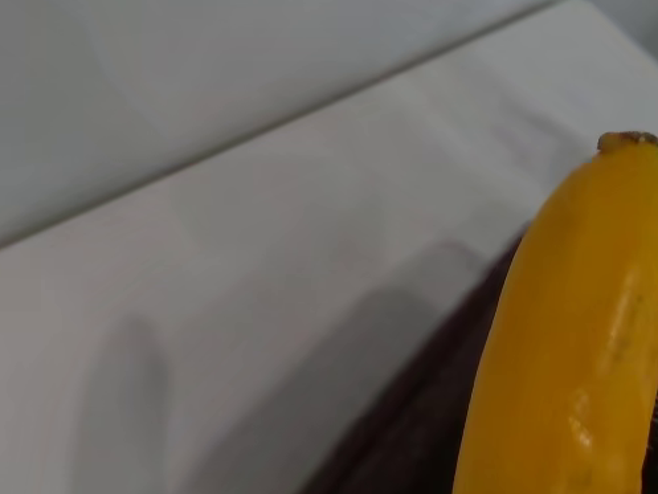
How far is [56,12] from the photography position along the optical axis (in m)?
0.372

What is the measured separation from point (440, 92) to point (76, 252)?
0.365 meters

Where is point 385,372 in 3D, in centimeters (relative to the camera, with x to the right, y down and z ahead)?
(3.7, 8.2, 52.7)

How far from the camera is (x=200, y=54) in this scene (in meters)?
0.479

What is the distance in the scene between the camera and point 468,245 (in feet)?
2.033

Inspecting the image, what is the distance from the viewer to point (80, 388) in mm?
445

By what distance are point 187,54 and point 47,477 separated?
9.55 inches

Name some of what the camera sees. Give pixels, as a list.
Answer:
- banana (576, 360)

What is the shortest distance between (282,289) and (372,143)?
0.558 ft

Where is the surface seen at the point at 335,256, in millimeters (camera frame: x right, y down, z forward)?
(5, 7, 564)

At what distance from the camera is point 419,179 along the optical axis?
64.1cm

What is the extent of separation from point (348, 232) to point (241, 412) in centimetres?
16.6

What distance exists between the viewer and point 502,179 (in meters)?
0.680

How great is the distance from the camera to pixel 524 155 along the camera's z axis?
2.328ft

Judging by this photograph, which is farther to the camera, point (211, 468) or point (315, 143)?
point (315, 143)

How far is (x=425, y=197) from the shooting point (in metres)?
0.632
